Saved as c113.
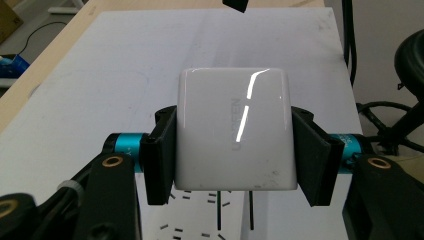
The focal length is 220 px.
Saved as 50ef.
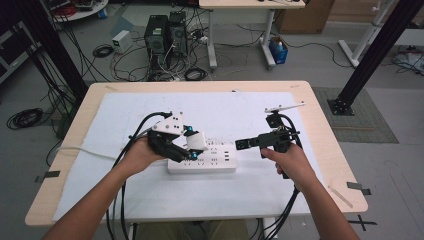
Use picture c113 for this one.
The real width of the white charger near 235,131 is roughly 4.1 cm.
